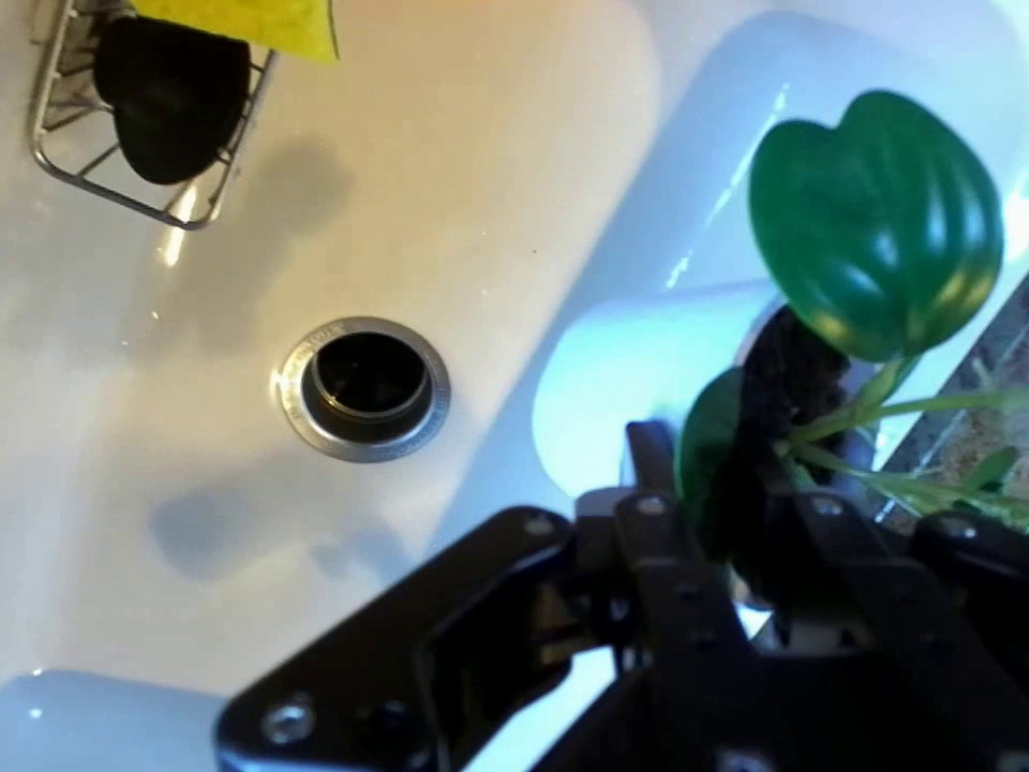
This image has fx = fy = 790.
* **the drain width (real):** 114 mm
